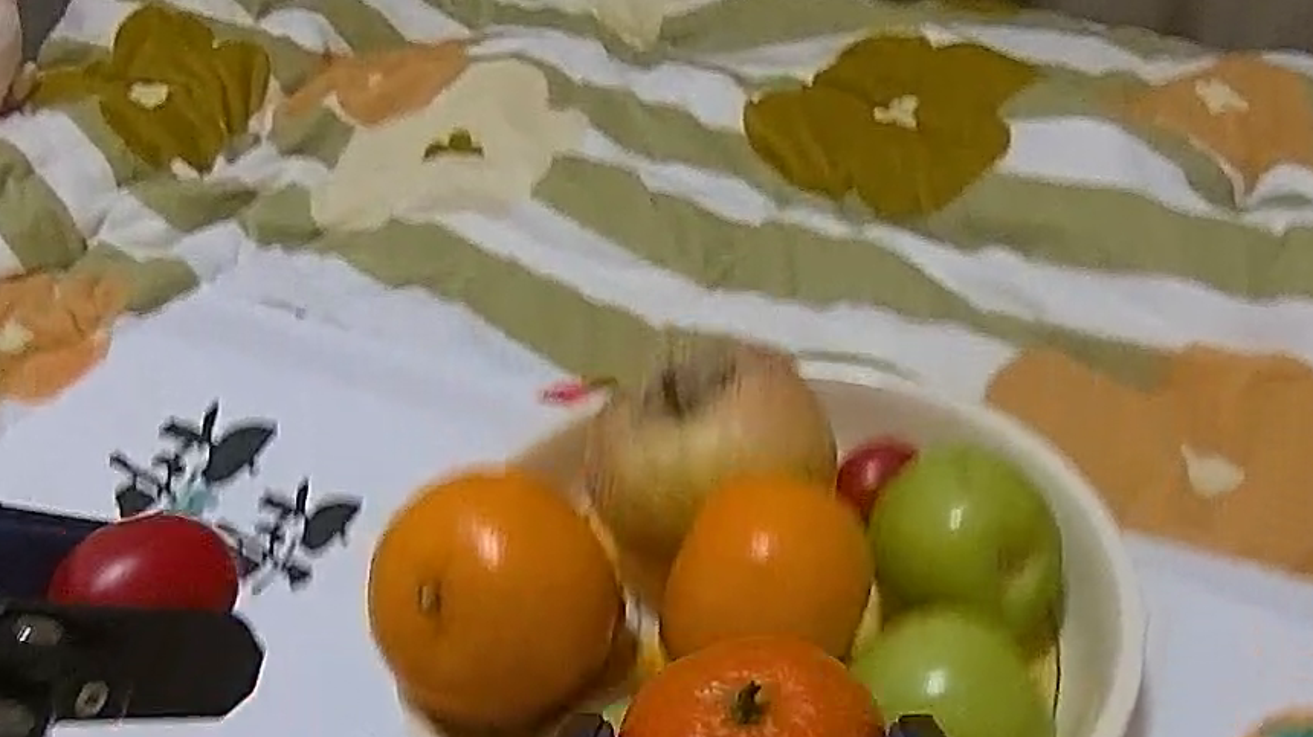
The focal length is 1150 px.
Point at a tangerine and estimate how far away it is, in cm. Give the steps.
Pixel: (492, 583)
Endpoints: (385, 660), (596, 537)
Apparent size = sqrt((596 - 385)**2 + (660 - 537)**2) = 244 px
True size ~ 5.8 cm
Depth = focal length * true size / apparent size = 1150 * 5.8 / 244 = 27.3 cm
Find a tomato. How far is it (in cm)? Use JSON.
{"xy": [144, 562], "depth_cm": 16.8}
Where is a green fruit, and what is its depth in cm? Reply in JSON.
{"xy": [950, 666], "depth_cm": 25.1}
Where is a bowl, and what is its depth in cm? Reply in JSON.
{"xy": [864, 405], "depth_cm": 37.0}
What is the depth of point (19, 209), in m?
0.934
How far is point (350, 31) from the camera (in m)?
1.242
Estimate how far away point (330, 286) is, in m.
0.876
